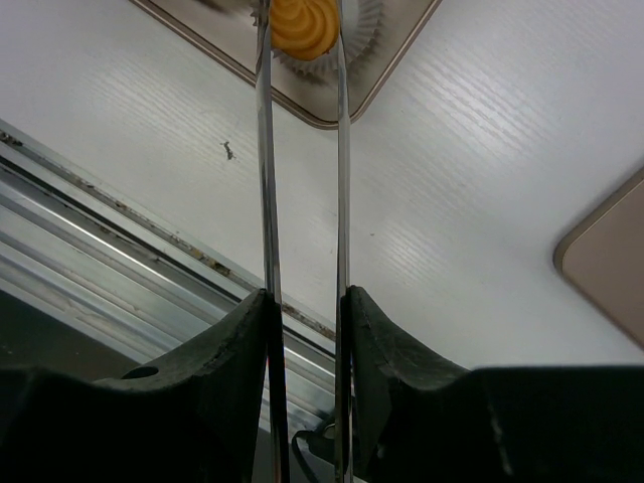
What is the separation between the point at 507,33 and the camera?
9.16 inches

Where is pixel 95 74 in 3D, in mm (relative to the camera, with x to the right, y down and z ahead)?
(-148, -109, 254)

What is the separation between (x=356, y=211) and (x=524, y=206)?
115 mm

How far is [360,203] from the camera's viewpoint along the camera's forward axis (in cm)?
27.7

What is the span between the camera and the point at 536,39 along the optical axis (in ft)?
0.764

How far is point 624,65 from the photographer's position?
23.6 centimetres

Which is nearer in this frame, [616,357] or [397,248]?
[397,248]

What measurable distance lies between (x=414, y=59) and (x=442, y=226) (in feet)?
0.365

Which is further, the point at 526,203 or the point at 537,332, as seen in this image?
the point at 537,332

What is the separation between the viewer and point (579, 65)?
9.33 inches

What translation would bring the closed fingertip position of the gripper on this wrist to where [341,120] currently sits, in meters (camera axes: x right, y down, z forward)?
(0.016, -0.097, 0.100)

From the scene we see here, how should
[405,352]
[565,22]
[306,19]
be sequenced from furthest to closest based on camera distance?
1. [565,22]
2. [306,19]
3. [405,352]

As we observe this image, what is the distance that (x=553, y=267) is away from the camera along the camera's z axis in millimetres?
287

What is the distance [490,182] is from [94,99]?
0.884 feet

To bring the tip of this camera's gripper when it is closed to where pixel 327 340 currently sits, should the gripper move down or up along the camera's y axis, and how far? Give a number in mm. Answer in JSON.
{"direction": "down", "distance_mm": 59}

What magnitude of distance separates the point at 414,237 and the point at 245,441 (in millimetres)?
217

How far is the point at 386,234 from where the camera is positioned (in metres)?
0.285

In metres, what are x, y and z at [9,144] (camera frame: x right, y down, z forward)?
(-0.221, -0.070, 0.276)

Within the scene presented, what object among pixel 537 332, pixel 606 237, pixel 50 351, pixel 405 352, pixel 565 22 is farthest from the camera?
pixel 50 351

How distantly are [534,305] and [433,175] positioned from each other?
5.14 inches

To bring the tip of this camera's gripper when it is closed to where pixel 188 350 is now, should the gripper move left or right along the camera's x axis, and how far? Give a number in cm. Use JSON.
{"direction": "left", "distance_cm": 2.5}

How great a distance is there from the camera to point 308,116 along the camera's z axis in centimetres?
25.2

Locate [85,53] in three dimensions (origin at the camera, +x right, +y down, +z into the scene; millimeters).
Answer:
(-152, -121, 250)

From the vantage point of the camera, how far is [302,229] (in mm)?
287

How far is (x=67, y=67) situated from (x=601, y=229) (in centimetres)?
36.7

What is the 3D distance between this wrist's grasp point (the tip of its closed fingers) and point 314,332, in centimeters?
17.9
